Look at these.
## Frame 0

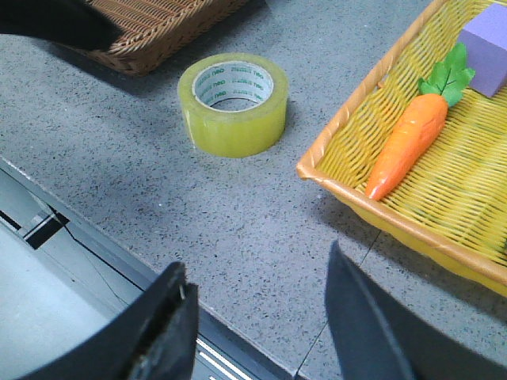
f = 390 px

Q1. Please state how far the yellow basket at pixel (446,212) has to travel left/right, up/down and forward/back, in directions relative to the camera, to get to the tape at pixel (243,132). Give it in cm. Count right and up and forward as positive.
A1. [-17.7, 7.3, 2.8]

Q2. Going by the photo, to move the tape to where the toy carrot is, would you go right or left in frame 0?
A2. right

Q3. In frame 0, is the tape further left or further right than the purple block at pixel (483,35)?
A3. left

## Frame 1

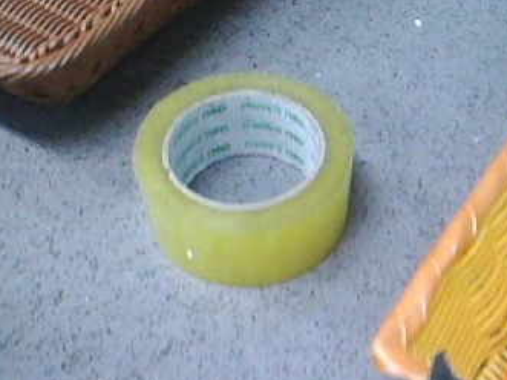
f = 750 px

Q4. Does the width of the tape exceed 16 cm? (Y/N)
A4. N

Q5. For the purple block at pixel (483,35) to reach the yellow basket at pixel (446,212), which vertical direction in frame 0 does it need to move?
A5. down

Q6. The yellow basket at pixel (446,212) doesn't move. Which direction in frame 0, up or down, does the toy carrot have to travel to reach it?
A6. down

